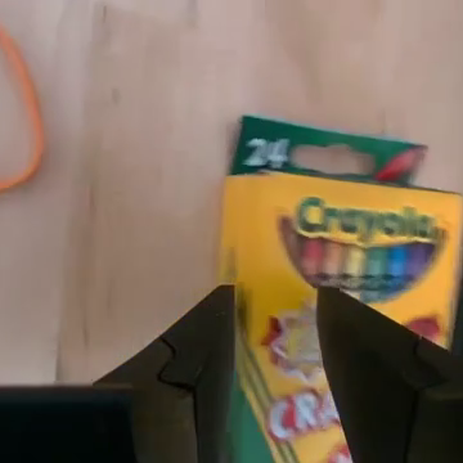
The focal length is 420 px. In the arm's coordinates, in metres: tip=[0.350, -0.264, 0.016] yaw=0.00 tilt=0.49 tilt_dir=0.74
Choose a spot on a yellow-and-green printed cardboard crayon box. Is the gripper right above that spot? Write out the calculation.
Yellow-and-green printed cardboard crayon box: pixel (381, 264)
Going straight down, the gripper lands at: (278, 307)
Gap right in the picture ≈ 0.029 m
Gap up in the picture ≈ 0.010 m
Picture right, in the arm's axes = (cos(yaw), sin(yaw)) = (cos(0.00), sin(0.00)) = (1.000, 0.000)
Picture up, in the arm's axes = (-sin(yaw), cos(yaw)) = (0.000, 1.000)
Move = gap right · picture right + gap up · picture up = 0.029 · (1.000, 0.000) + 0.010 · (0.000, 1.000) = (0.029, 0.010) m
Target = tip + move = (0.350, -0.264) + (0.029, 0.010) = (0.379, -0.254) m
Length of the move = √(0.029² + 0.010²) = 0.031 m
Lined up (within 0.02 m)? 0.031 ≥ 0.02, so no
